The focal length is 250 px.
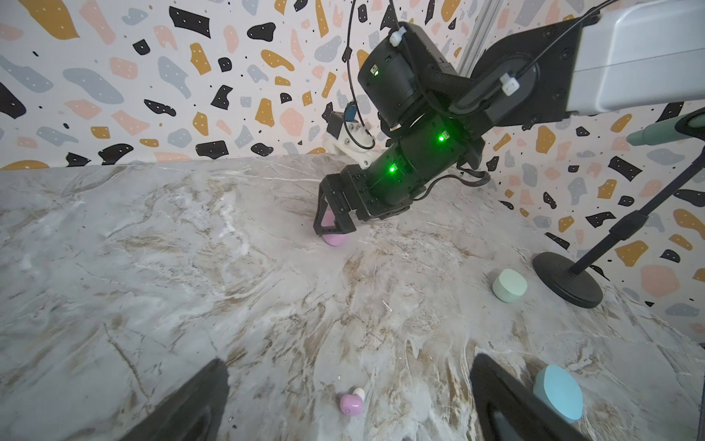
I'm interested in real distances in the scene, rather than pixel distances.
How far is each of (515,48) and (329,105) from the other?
46.4 cm

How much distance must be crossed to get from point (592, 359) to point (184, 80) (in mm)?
751

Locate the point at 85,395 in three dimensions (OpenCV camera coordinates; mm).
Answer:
(-218, 125, 203)

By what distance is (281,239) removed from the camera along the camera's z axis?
0.375m

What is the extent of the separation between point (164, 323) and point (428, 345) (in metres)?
0.299

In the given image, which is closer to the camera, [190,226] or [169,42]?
[190,226]

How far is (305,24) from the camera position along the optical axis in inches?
17.99

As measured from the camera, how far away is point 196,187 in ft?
1.359

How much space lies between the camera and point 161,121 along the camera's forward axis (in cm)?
43.1

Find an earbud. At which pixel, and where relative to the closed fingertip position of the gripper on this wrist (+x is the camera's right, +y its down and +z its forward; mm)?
[352, 401], offset (5, 98, 139)

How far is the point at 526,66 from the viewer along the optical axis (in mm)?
169

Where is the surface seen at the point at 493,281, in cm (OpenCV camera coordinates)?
(24.9, 7.7, 42.0)

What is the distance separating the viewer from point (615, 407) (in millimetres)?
308

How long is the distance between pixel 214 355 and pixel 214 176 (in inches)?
12.21

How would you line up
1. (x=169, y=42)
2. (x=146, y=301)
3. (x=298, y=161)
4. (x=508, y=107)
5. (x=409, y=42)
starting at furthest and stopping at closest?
1. (x=298, y=161)
2. (x=169, y=42)
3. (x=146, y=301)
4. (x=409, y=42)
5. (x=508, y=107)

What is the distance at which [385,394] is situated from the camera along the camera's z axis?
0.257 m

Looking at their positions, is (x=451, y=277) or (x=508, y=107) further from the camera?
(x=451, y=277)

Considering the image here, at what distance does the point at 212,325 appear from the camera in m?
0.266
